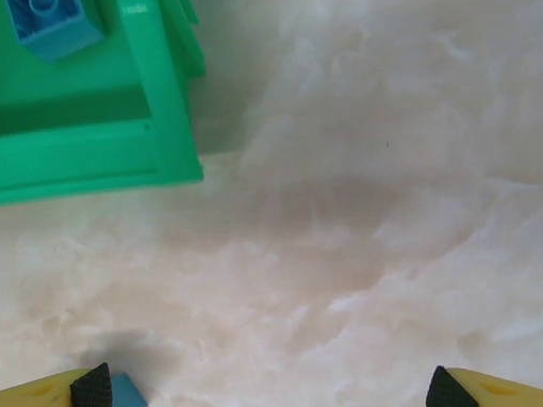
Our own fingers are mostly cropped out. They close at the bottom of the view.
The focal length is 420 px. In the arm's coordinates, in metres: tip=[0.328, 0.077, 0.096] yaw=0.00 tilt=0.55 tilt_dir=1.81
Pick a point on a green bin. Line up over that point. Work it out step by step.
Green bin: pixel (131, 112)
Going straight down, the gripper lands at: (296, 330)
Error right in the image ≈ -0.073 m
Error up in the image ≈ 0.098 m
Image right, in the arm's axes = (cos(yaw), sin(yaw)) = (cos(0.00), sin(0.00)) = (1.000, 0.000)
Image up, in the arm's axes = (-sin(yaw), cos(yaw)) = (0.000, 1.000)
Move = error right × image right + error up × image up = -0.073 × (1.000, 0.000) + 0.098 × (0.000, 1.000) = (-0.073, 0.098) m
Goal = tip + move = (0.328, 0.077) + (-0.073, 0.098) = (0.255, 0.175) m
Length of the move = √((-0.073)² + 0.098²) = 0.122 m
Lined up before the move (within 0.02 m)? 0.122 ≥ 0.02, so no
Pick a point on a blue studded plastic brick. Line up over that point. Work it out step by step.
Blue studded plastic brick: pixel (50, 3)
Going straight down, the gripper lands at: (296, 330)
Error right in the image ≈ -0.103 m
Error up in the image ≈ 0.142 m
Image right, in the arm's axes = (cos(yaw), sin(yaw)) = (cos(0.00), sin(0.00)) = (1.000, 0.000)
Image up, in the arm's axes = (-sin(yaw), cos(yaw)) = (0.000, 1.000)
Move = error right × image right + error up × image up = -0.103 × (1.000, 0.000) + 0.142 × (0.000, 1.000) = (-0.103, 0.142) m
Goal = tip + move = (0.328, 0.077) + (-0.103, 0.142) = (0.225, 0.219) m
Length of the move = √((-0.103)² + 0.142²) = 0.175 m
Lined up before the move (within 0.02 m)? 0.175 ≥ 0.02, so no
